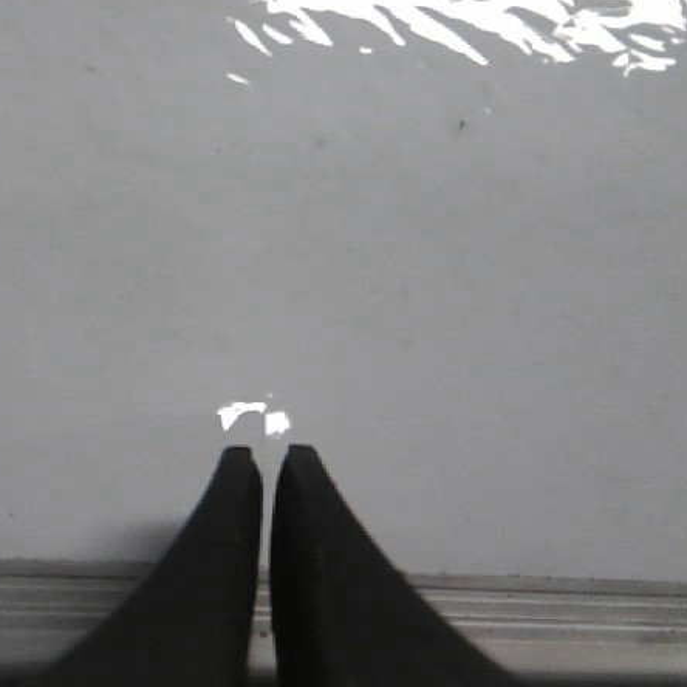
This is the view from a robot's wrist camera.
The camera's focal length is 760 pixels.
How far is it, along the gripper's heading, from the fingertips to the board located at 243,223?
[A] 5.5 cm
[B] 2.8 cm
A
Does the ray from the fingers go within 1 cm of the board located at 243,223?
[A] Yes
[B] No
B
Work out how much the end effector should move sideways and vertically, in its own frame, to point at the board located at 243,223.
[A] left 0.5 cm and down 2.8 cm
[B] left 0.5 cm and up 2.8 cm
B
